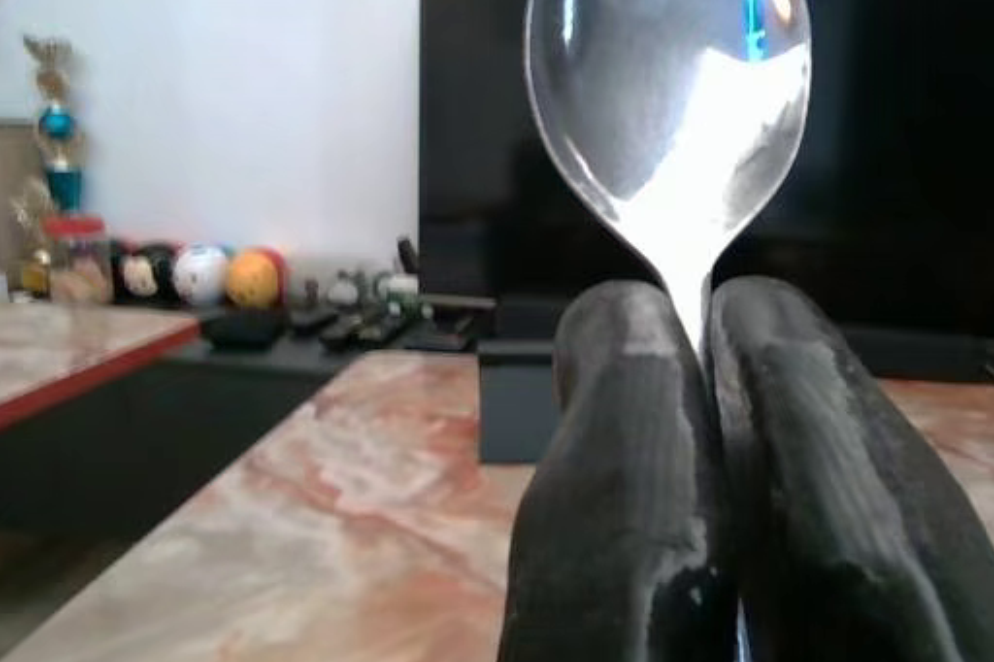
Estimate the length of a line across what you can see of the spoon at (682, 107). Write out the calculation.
Physical span ≈ 4.0 cm
Endpoints: (532, 107), (806, 107)
Span in the image = 806 - 532 = 274 px
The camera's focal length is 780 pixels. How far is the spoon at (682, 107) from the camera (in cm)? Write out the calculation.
Distance from the camera = focal length · physical span / span in the image = 780 · 4.0 / 274 = 11.4 cm
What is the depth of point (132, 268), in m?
1.478
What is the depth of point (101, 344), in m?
0.767
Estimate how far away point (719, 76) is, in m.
0.109
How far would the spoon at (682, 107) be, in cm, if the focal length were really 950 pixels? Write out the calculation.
Distance from the camera = focal length · physical span / span in the image = 950 · 4.0 / 274 = 13.9 cm
